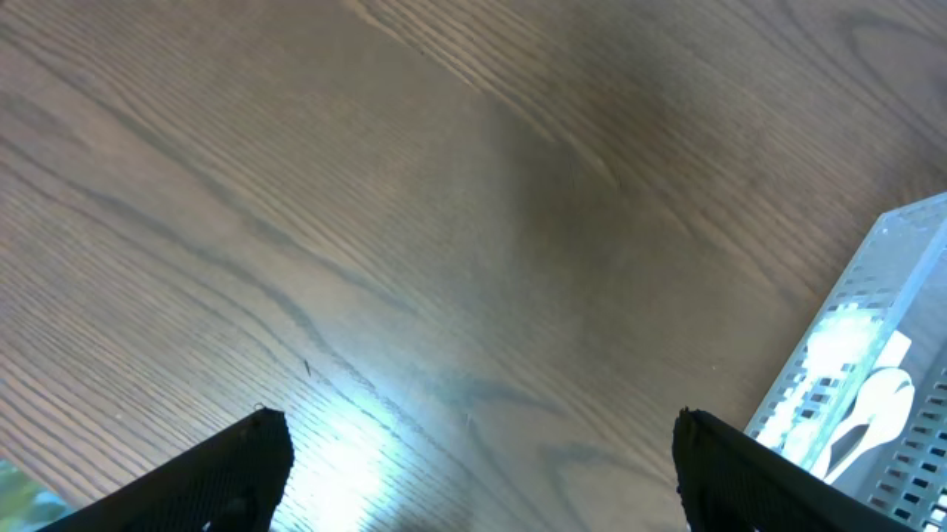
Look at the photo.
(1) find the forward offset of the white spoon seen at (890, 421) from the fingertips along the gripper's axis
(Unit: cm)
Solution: The white spoon seen at (890, 421) is 21.3 centimeters ahead.
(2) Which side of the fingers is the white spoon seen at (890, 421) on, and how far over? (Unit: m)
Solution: Best guess: 0.327 meters right.
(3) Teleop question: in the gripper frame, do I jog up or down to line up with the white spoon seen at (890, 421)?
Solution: For pointing at the white spoon seen at (890, 421), the required vertical shift in the gripper's frame is down.
